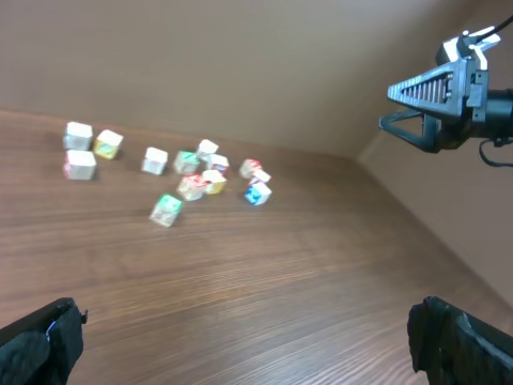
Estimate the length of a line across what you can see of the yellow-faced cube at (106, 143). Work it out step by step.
True size ≈ 4.2 cm
Edges: (102, 157), (111, 132)
Size in the image = √((111 - 102)² + (157 - 132)²) = 27 px
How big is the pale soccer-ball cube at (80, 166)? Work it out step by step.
True size ≈ 3.8 cm
Edges: (80, 151), (80, 179)
Size in the image = 179 - 151 = 28 px
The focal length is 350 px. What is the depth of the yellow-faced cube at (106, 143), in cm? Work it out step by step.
Depth = focal length · true size / size in the image = 350 · 4.2 / 27 = 54.4 cm
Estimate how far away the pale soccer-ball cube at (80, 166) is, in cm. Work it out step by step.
Depth = focal length · true size / size in the image = 350 · 3.8 / 28 = 47.5 cm
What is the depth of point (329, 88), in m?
0.871
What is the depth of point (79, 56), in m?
0.522
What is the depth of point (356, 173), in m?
1.084
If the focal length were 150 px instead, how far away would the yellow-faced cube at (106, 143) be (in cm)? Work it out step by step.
Depth = focal length · true size / size in the image = 150 · 4.2 / 27 = 23.3 cm
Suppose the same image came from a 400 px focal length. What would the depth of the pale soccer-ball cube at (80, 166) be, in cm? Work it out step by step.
Depth = focal length · true size / size in the image = 400 · 3.8 / 28 = 54.3 cm
